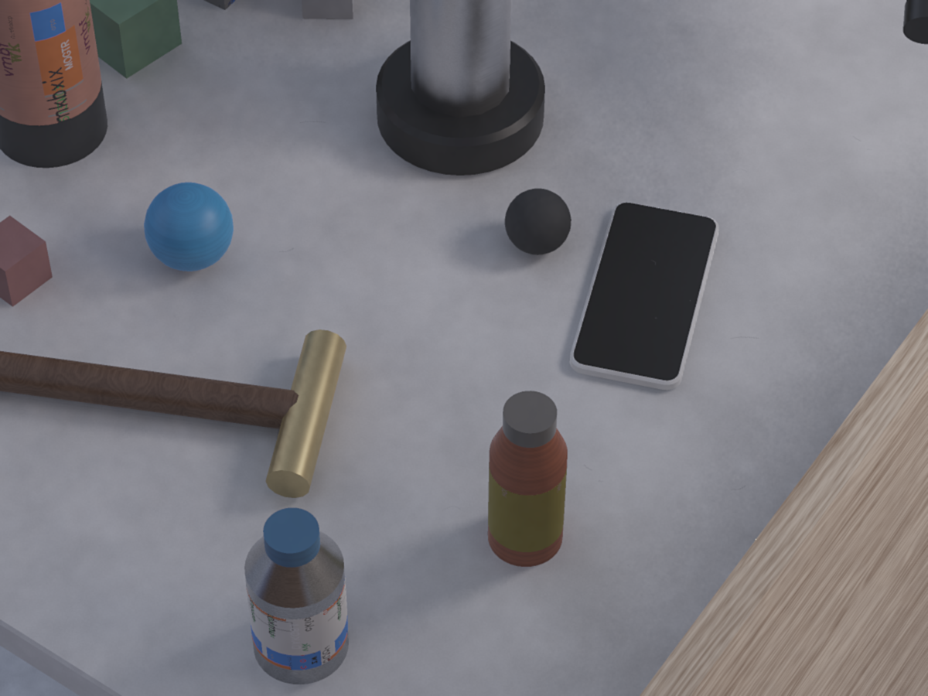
Input: How far into the scene is the ball at (189, 226), counting from the camera?
Output: 1.52m
Input: How far into the scene is the phone at (645, 296), counting from the camera?
Output: 1.54m
Input: How far into the scene is the bottle at (527, 482), counting from the camera?
Output: 1.35m
Input: How far into the scene is the spot at (603, 259), counting from the camera?
Output: 1.56m
Input: How far into the scene is the spot at (584, 179), counting from the camera?
Output: 1.61m
Input: How far into the scene is the spot at (561, 532), counting from the camera?
Output: 1.41m
